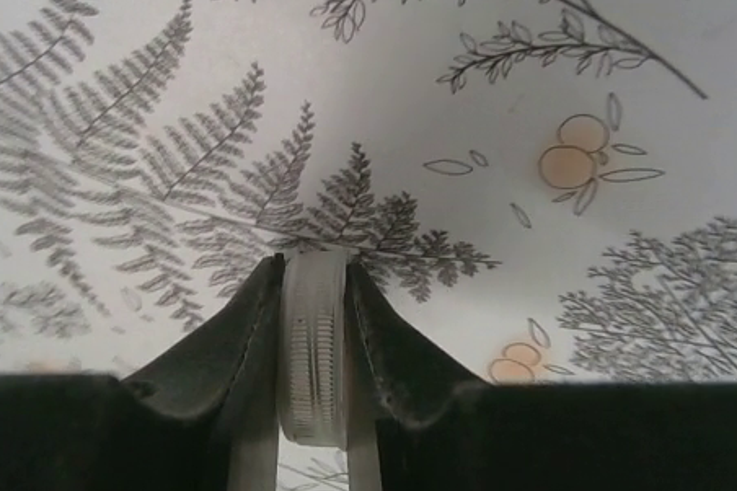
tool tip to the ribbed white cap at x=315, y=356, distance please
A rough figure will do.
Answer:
1 in.
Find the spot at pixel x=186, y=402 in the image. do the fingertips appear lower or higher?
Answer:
Higher.
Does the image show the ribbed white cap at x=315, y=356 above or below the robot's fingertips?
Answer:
Below.
